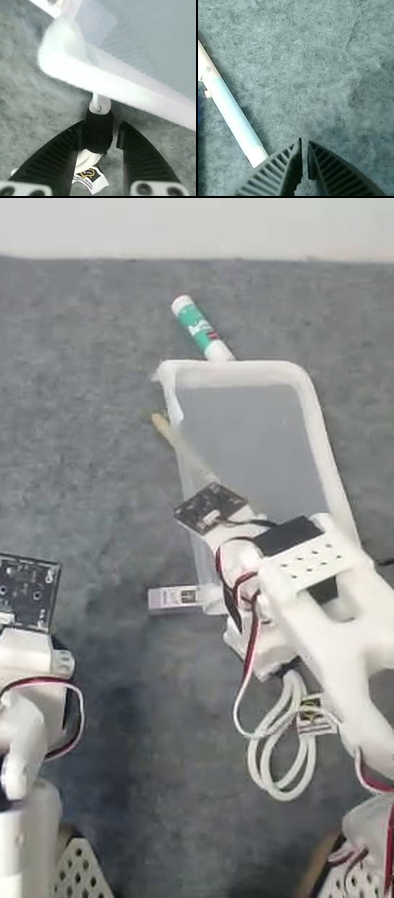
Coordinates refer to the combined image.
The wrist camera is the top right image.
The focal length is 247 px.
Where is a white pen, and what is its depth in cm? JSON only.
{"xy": [214, 83], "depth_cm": 17.5}
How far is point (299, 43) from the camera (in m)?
0.19
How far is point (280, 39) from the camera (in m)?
0.19
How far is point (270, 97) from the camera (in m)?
0.18
